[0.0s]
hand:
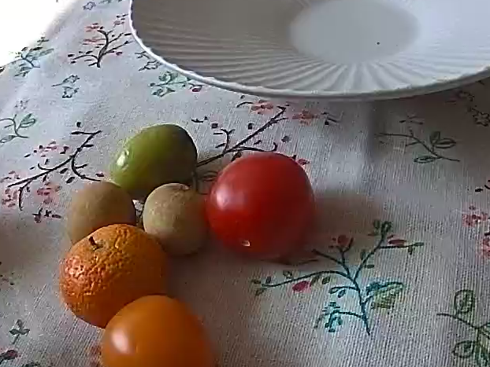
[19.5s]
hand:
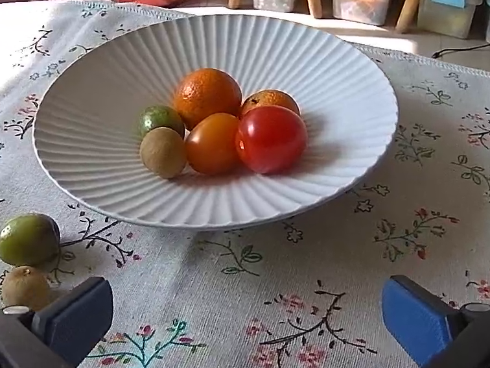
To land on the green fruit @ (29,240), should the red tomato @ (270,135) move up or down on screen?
down

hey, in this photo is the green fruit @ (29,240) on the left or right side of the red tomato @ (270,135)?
left

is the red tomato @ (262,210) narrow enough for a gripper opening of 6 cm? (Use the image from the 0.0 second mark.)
yes

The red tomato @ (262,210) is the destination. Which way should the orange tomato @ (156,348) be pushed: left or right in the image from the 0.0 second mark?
right

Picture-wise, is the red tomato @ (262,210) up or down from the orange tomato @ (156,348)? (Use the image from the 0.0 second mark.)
up

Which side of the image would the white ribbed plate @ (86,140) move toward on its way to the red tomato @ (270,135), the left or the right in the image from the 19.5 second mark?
right

